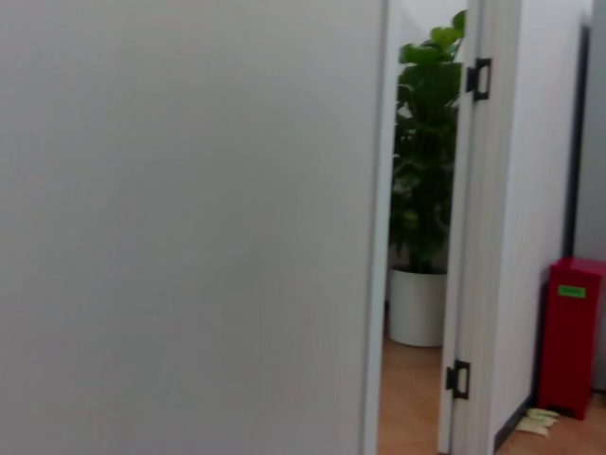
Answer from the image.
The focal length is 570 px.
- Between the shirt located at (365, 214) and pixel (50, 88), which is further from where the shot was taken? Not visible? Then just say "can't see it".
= can't see it
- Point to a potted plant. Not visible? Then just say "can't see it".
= (427, 141)
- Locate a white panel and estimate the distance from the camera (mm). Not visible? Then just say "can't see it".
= (180, 227), 647 millimetres
